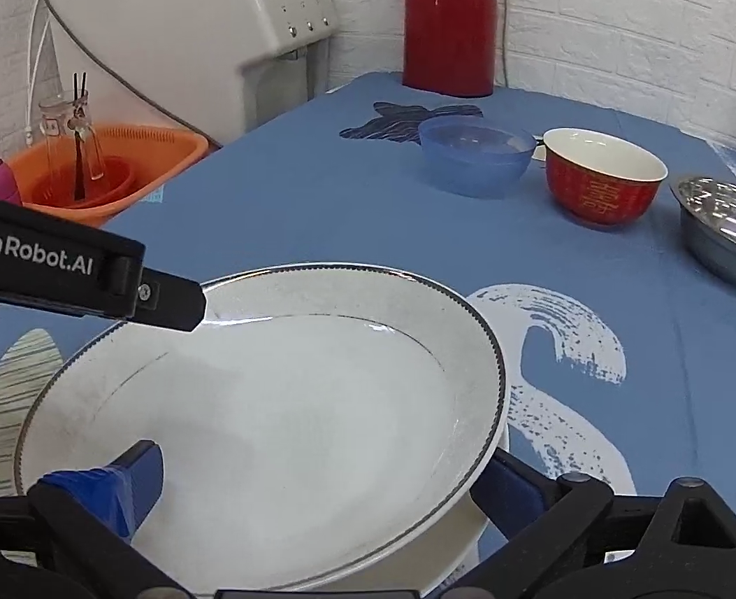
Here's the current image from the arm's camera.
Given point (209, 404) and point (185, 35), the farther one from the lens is point (185, 35).
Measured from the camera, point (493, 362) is fourteen centimetres away.
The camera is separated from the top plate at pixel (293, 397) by seventeen centimetres.
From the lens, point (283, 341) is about eighteen centimetres away.
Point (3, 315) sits twenty-eight centimetres from the camera.
